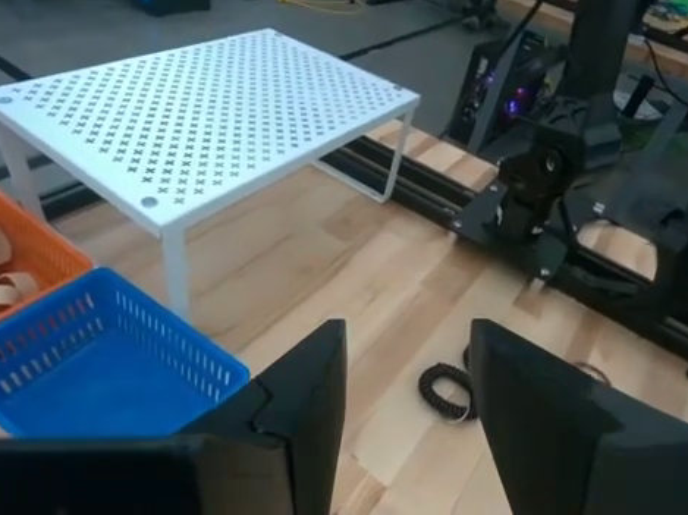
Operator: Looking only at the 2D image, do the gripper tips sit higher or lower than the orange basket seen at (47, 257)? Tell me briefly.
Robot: In the 2D image, the gripper tips appear lower than the orange basket seen at (47, 257).
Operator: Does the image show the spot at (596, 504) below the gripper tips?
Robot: Yes.
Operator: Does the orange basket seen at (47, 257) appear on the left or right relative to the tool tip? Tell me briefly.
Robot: Pretty sure it's left.
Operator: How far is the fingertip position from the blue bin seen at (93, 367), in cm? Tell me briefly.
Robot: roughly 33.8 centimetres
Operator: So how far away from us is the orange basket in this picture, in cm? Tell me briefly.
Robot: Approximately 38.8 centimetres.
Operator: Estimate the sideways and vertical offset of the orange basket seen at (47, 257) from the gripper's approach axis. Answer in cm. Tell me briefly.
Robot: It's 27.8 centimetres left and 7.9 centimetres down.
